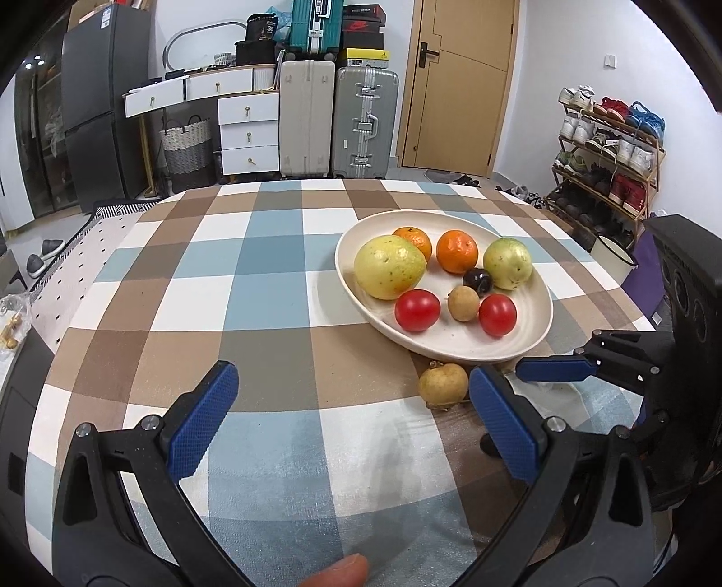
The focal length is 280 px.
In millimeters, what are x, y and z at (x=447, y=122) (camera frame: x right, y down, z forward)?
(980, -1688, 2426)

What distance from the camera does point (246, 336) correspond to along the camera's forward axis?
0.217 meters

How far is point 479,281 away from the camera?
25.5 cm

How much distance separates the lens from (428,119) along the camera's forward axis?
2.412 meters

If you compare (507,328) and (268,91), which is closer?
(507,328)

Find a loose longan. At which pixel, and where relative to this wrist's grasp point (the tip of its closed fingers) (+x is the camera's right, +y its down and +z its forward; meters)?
(443, 383), offset (0.059, 0.030, 0.036)

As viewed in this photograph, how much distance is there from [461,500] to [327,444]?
9.7cm

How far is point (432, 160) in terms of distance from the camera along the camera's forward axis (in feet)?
8.952

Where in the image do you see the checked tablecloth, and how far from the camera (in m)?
(271,288), 0.264 m

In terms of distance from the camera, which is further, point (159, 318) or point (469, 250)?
point (469, 250)

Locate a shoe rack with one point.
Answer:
(604, 149)

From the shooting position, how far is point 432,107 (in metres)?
2.312

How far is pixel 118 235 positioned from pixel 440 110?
9.879ft

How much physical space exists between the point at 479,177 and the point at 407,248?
3.250 m

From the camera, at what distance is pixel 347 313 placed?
24.9 cm

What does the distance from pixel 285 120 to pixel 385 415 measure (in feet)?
6.375

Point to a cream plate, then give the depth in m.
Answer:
[343,253], 0.273 m

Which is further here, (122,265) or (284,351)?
(122,265)

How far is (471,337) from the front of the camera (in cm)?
22.9

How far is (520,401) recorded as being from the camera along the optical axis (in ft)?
0.245

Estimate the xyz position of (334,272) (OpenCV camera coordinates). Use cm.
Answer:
(-2.0, -1.2, 29.2)
